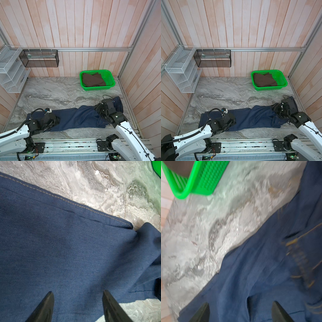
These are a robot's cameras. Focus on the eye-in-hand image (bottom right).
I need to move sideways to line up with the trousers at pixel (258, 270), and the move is 3.5 cm right.
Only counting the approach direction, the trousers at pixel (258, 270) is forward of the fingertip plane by 8.4 cm.
